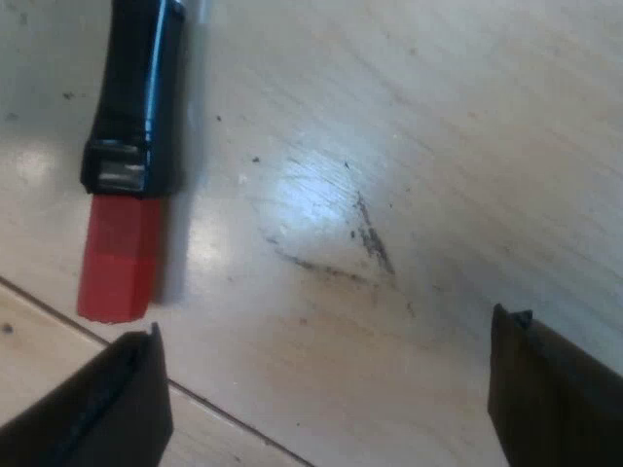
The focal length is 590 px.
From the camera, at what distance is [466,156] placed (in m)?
0.216

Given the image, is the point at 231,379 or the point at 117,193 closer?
the point at 117,193

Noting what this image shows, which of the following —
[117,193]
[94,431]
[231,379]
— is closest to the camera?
[94,431]

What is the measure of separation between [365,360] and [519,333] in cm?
13.2

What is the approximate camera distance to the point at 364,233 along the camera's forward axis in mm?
224

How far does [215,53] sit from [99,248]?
85mm

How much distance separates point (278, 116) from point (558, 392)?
16.2 centimetres

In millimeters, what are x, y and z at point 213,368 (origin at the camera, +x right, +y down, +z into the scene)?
(-42, 50, 238)

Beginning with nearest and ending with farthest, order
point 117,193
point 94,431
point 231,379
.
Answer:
point 94,431, point 117,193, point 231,379

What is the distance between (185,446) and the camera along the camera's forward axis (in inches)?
9.52

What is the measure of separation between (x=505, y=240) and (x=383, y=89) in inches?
2.80

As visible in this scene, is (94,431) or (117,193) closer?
(94,431)

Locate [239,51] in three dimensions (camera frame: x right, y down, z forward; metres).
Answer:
(-0.030, -0.073, 0.225)

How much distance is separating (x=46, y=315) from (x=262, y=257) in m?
0.094

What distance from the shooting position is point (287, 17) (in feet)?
0.726

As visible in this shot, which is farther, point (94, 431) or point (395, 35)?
point (395, 35)

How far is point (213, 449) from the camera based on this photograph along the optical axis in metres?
0.240

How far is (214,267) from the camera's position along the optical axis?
0.234 metres

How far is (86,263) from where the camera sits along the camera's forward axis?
0.703ft

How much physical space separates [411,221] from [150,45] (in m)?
0.112

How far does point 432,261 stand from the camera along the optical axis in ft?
0.727

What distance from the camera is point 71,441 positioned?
71mm

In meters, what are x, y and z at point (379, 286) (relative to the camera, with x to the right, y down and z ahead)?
(0.022, 0.016, 0.225)
